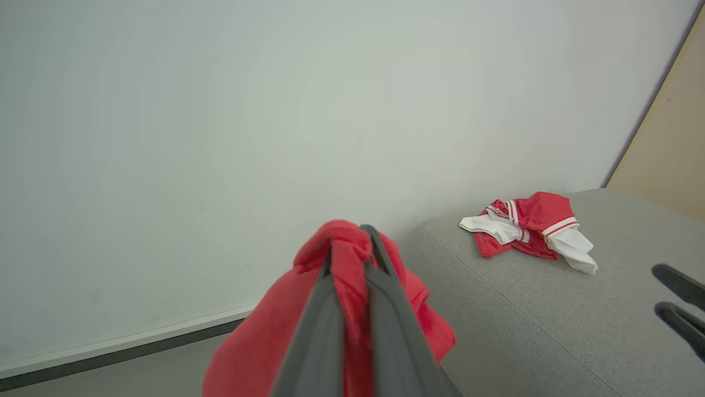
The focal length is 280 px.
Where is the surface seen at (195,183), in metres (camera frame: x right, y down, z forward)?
(-0.286, -0.028, 0.499)

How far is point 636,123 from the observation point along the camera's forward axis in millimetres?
1263

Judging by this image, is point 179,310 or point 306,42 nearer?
point 306,42

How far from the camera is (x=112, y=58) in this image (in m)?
0.376

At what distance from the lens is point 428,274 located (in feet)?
1.932

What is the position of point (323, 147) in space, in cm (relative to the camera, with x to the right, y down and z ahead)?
(-6.0, -10.7, 58.7)

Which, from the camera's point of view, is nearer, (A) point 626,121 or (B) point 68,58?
(B) point 68,58

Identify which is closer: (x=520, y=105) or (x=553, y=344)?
(x=553, y=344)

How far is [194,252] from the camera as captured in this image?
553 mm

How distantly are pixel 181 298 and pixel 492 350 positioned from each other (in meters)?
0.634

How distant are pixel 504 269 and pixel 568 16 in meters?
0.721

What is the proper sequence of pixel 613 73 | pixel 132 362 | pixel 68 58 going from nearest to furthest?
pixel 68 58 → pixel 132 362 → pixel 613 73

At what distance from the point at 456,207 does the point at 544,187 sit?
1.643ft

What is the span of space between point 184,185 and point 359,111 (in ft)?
1.209

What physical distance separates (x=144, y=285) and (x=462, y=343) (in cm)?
63.9

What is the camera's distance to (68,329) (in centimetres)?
49.5

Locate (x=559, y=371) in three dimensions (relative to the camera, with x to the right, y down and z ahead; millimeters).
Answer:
(302, 252, 376)

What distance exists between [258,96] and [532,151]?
918mm

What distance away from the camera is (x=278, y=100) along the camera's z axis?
0.506 meters

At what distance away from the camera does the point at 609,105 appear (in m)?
1.058

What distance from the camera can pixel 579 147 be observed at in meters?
1.096

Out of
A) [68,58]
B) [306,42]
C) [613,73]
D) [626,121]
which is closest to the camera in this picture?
[68,58]

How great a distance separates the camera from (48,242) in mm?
424
